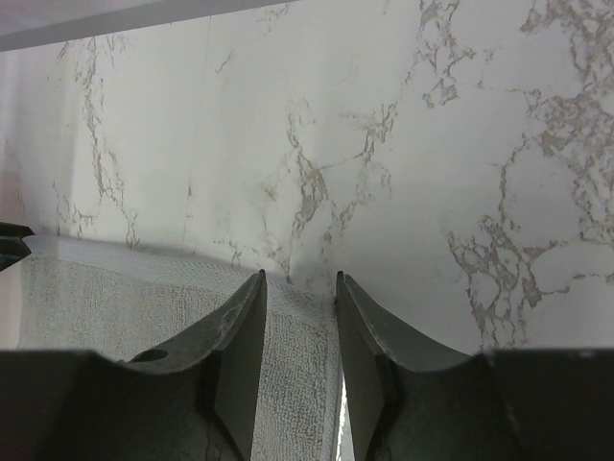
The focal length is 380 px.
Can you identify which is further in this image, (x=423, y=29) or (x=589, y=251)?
(x=423, y=29)

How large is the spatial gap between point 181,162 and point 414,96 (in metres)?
0.123

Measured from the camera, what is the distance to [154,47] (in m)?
0.213

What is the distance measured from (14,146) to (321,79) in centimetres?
26.0

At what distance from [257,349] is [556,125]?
0.121 m

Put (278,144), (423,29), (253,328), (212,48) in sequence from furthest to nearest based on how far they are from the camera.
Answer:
(212,48)
(278,144)
(423,29)
(253,328)

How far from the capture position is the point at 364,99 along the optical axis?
15.2 centimetres

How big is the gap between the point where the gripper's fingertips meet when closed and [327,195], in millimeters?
39

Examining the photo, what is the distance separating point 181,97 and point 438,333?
0.563ft

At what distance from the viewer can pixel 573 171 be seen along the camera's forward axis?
0.388ft

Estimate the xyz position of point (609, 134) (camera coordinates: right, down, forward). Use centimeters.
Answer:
(9.4, -3.0, 11.4)

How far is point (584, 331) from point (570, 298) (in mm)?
11

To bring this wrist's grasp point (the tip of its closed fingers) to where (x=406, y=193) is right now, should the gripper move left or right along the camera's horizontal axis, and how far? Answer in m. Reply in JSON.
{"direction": "right", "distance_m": 0.040}

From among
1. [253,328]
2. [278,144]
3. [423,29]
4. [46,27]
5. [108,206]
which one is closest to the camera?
[253,328]

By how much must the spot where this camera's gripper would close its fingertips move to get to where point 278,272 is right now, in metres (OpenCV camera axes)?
(-0.010, -0.002, 0.020)

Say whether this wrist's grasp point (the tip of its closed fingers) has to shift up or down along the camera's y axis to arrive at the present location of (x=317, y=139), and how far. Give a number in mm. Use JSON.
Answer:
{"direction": "up", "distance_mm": 60}

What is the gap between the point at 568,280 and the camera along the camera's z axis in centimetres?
11.8

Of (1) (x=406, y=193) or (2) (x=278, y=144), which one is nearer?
(1) (x=406, y=193)

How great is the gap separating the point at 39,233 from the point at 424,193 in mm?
265

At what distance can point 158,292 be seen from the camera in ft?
0.668

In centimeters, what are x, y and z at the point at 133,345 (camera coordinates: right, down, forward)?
(-9.8, 6.5, 21.3)

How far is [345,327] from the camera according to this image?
11.9cm

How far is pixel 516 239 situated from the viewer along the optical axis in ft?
0.411

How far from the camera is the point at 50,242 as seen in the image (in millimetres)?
254

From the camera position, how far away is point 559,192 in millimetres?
120

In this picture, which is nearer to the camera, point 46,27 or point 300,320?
point 300,320

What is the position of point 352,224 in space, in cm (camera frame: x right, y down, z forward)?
(1.9, -0.3, 15.3)
